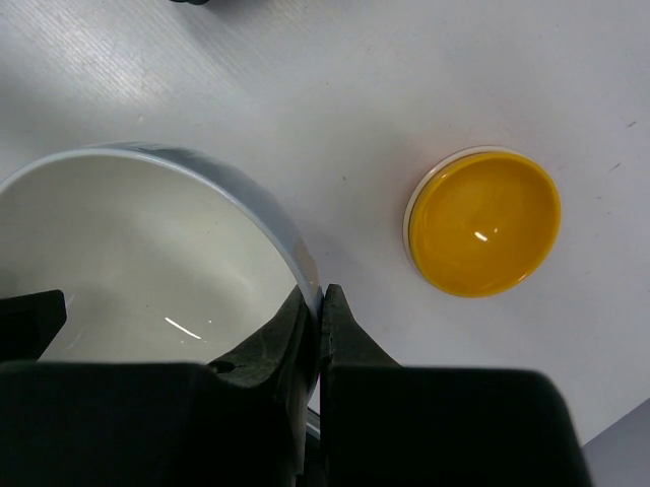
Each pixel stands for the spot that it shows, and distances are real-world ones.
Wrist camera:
pixel (118, 440) / pixel (376, 235) distance - 331 millimeters
pixel (290, 308) distance to camera - 111 millimeters
farther object (pixel (258, 246) | pixel (376, 235)) - pixel (376, 235)
pixel (118, 440) distance from lens - 30 millimeters
pixel (87, 224) camera depth - 151 millimeters
measured depth of pixel (619, 85) - 328 millimeters
